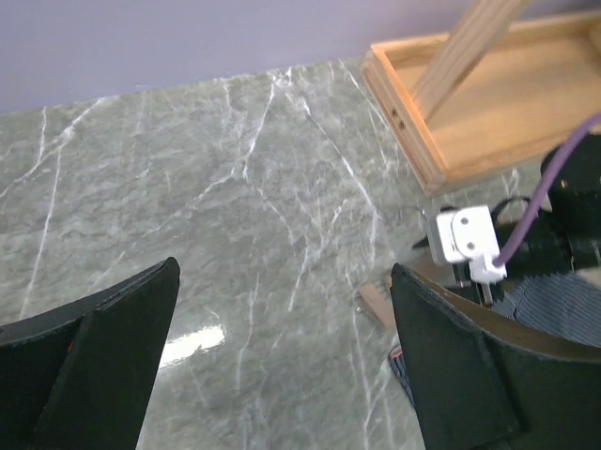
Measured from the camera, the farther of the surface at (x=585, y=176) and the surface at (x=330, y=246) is the surface at (x=330, y=246).
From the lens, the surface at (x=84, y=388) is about 0.09 m away.
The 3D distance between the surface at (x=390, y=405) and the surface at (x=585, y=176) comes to 0.30 m.
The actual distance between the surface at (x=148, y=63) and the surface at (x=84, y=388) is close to 0.47 m.
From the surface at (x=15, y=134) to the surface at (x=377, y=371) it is 0.51 m.
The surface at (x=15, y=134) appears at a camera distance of 0.43 m.
